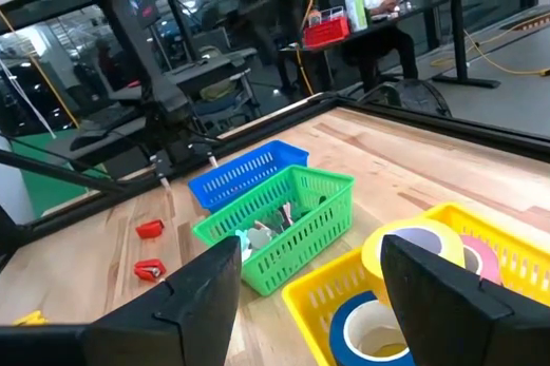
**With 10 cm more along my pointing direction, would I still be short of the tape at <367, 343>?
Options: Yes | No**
No

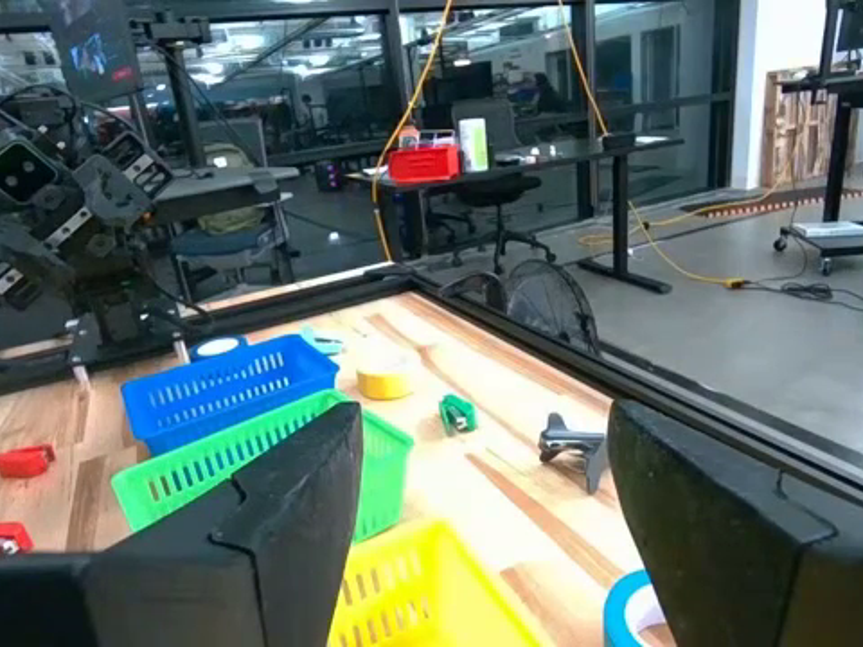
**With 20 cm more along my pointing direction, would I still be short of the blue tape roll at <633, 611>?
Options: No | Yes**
No

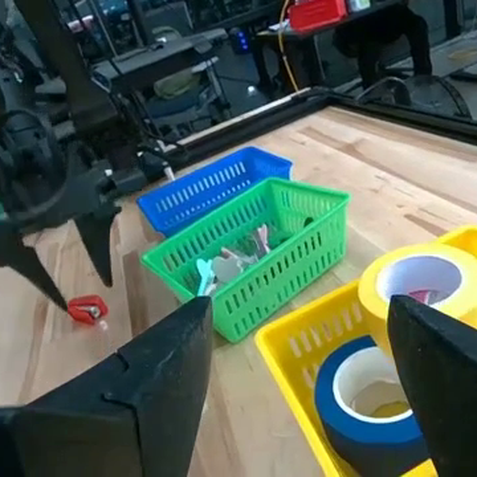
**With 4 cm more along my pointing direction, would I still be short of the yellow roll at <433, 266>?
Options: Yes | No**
Yes

